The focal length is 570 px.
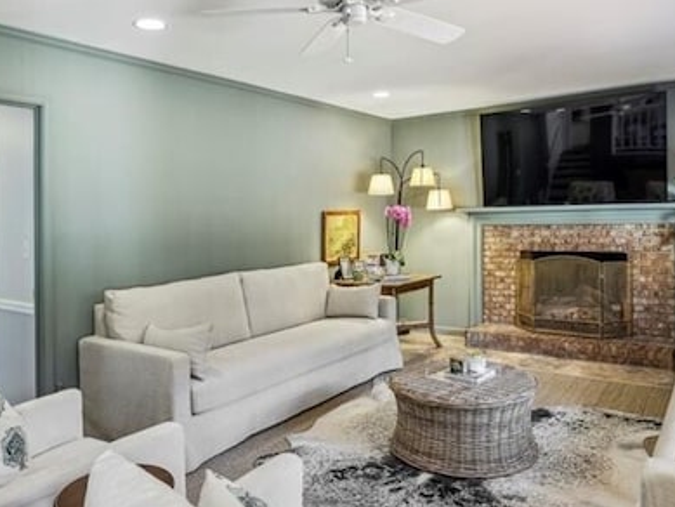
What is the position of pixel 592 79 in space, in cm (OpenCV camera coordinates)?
(216, -148, 472)

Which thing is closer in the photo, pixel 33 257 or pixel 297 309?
pixel 33 257

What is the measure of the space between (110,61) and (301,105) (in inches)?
79.6

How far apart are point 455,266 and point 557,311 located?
120cm

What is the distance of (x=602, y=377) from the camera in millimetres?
4726

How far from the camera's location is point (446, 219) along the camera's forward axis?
21.2 ft

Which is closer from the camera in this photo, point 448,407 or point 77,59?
point 448,407

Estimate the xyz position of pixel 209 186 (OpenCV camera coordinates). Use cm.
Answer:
(-103, -54, 455)

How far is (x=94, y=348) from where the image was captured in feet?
11.6

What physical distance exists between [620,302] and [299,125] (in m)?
3.48

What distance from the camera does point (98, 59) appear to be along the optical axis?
3.73m

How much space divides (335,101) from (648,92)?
9.29 feet

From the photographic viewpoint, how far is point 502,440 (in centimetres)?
303

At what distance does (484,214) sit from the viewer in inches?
241

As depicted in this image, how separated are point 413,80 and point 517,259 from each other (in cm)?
233

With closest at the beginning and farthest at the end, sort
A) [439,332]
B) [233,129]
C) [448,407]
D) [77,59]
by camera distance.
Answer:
1. [448,407]
2. [77,59]
3. [233,129]
4. [439,332]

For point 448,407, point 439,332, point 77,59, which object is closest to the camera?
point 448,407

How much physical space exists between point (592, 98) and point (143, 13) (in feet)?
13.4

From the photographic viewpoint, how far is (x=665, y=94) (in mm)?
4864

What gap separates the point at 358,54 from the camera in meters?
3.94

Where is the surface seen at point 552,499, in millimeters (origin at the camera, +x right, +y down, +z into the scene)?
(1011, 1145, 2758)

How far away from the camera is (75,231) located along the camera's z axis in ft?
12.0
